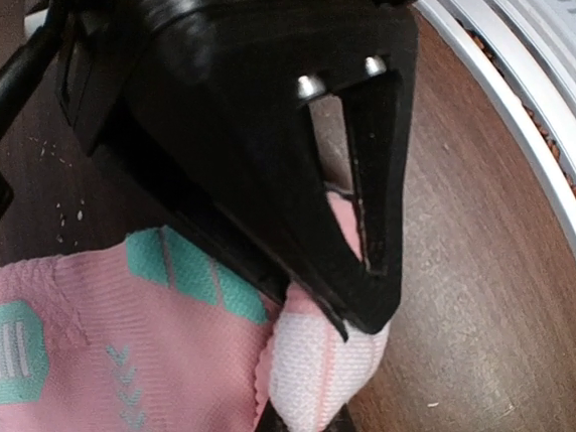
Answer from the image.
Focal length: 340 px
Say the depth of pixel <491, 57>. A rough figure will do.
Roughly 5 inches.
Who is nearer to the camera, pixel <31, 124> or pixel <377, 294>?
pixel <377, 294>
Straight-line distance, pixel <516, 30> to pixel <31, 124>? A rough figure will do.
It's about 11 inches.
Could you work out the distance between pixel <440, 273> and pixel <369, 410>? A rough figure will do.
It's about 2 inches.
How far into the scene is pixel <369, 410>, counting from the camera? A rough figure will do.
Close to 4 inches.
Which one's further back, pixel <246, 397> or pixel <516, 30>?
Pixel <516, 30>.
